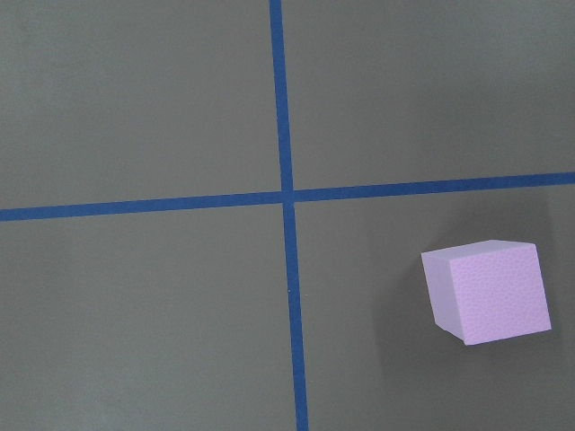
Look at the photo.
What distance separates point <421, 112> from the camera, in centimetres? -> 35.2 cm
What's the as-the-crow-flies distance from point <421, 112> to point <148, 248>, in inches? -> 10.2 in
